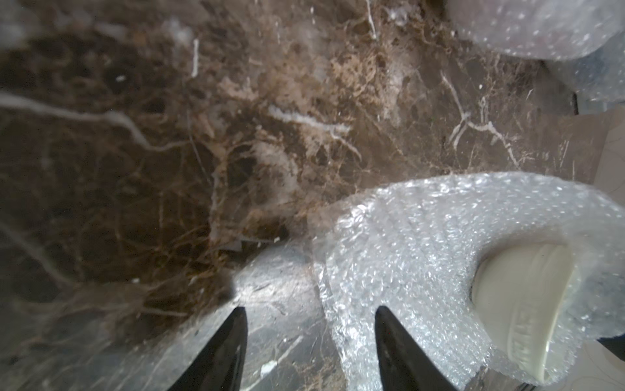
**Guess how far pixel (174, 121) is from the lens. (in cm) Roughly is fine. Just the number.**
8

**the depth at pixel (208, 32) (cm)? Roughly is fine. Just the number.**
8

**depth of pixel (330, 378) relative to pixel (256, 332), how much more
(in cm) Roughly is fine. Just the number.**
3

